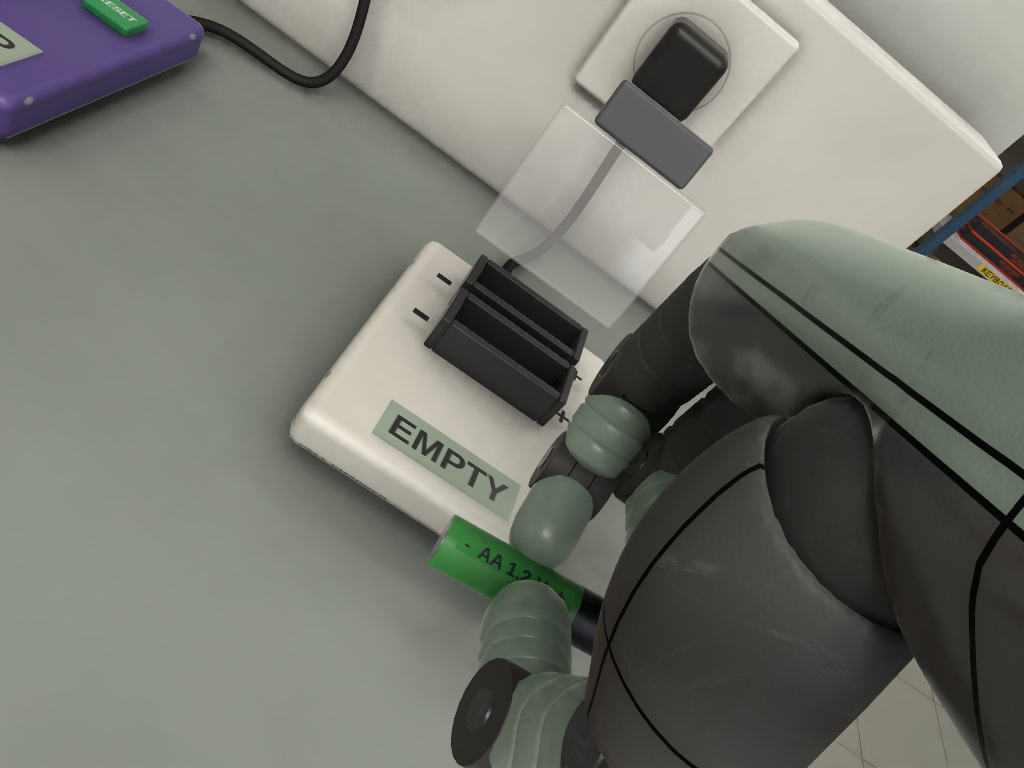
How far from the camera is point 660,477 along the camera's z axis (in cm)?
18.2

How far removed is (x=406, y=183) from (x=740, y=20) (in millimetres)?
194

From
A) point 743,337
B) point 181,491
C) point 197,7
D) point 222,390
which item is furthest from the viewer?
point 197,7

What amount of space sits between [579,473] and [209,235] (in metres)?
0.209

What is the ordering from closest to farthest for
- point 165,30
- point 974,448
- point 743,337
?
point 974,448
point 743,337
point 165,30

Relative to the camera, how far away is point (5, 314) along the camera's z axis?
24.7 centimetres

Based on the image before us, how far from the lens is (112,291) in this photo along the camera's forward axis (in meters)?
0.275

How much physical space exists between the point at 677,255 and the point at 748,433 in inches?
15.40

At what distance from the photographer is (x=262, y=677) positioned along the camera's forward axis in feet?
0.729

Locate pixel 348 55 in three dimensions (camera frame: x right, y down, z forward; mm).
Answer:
(-90, -181, 416)

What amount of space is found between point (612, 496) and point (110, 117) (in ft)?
0.926

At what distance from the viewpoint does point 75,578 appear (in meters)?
0.211

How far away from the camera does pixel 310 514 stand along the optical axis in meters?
0.264

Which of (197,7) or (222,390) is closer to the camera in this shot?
(222,390)

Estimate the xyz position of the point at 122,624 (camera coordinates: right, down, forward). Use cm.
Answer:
(-10.8, 6.7, 21.0)

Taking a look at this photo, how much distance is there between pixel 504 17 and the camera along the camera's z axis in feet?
1.360

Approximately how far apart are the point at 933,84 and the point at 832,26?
0.328ft

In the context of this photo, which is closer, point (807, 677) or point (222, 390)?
point (807, 677)

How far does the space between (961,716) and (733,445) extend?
3.7 centimetres

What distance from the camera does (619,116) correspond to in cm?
32.4

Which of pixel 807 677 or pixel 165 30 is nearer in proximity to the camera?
pixel 807 677

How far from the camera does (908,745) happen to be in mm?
1785

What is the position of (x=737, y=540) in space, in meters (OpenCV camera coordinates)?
(0.027, 0.019, 0.090)
